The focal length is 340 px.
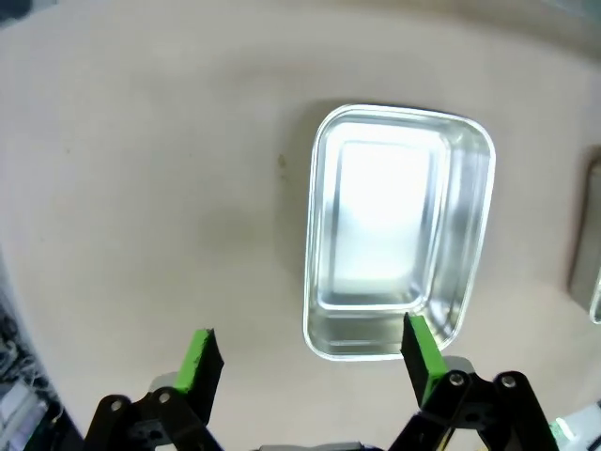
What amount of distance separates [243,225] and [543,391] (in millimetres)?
461

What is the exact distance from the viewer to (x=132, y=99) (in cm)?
23.2

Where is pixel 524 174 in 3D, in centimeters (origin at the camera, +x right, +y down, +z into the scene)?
(20.4, -5.2, 26.3)

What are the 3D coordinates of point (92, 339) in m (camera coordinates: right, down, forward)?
(-0.216, 0.113, 0.296)

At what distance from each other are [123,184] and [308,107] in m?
0.160

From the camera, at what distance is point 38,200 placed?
0.822 ft

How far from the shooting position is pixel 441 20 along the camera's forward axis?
0.222 meters

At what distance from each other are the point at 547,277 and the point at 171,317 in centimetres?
38.4

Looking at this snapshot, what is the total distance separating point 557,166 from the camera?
262mm

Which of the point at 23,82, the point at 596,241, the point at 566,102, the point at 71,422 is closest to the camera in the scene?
the point at 23,82

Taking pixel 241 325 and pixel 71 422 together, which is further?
pixel 71 422

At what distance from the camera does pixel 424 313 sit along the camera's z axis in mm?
288

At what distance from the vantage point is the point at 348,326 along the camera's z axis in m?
0.283

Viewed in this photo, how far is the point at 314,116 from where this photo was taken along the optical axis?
0.244m

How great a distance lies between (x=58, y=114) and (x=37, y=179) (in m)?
0.065

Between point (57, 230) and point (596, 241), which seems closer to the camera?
point (57, 230)

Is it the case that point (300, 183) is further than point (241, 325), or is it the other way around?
point (241, 325)

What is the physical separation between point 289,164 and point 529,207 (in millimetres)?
227

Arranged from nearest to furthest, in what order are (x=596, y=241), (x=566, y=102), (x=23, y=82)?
(x=23, y=82) → (x=566, y=102) → (x=596, y=241)

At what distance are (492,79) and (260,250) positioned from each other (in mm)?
245

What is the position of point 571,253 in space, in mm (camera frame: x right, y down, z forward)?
(297, 25, 291)

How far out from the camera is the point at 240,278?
281 millimetres

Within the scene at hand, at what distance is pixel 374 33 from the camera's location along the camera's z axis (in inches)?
8.89
